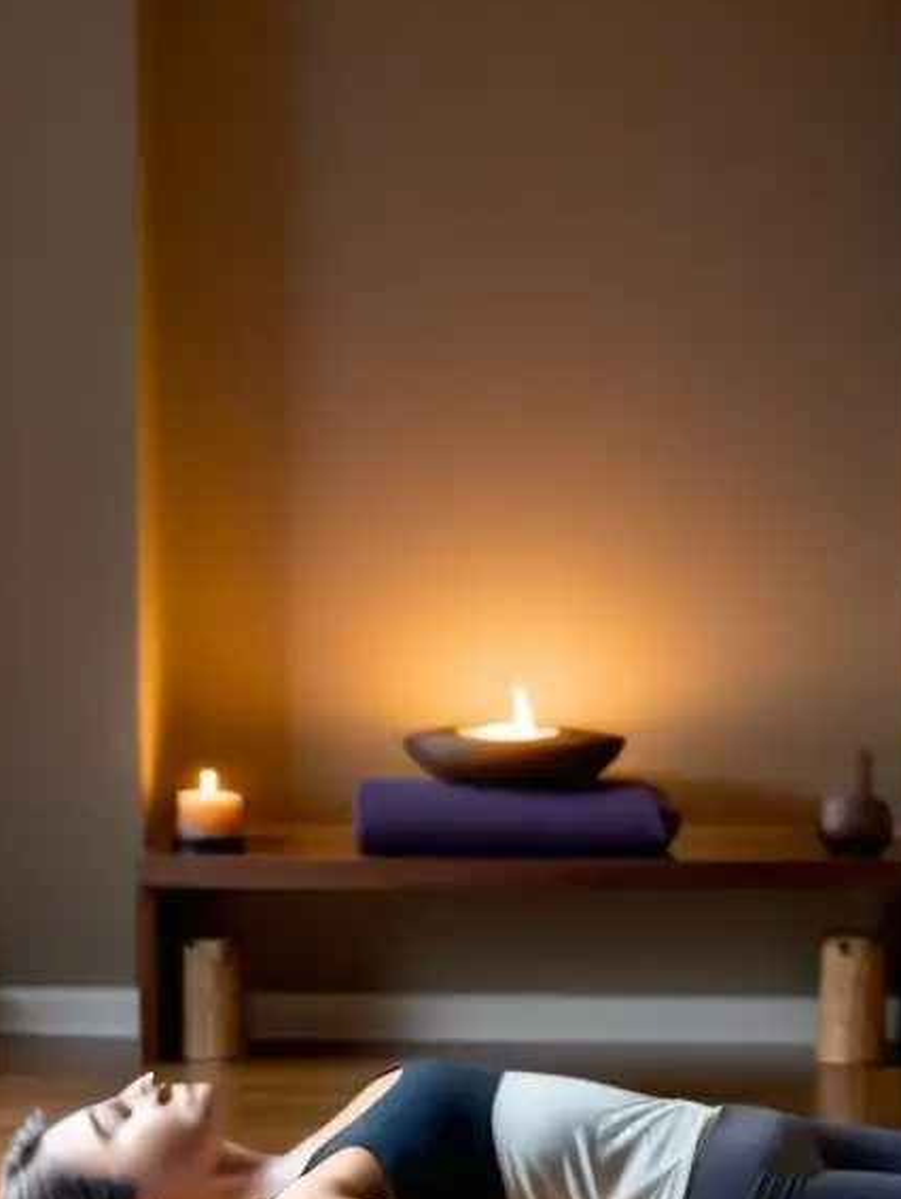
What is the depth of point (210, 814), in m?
4.945
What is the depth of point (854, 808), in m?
4.965
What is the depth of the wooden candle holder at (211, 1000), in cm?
500.4
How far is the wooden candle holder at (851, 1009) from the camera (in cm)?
502.7
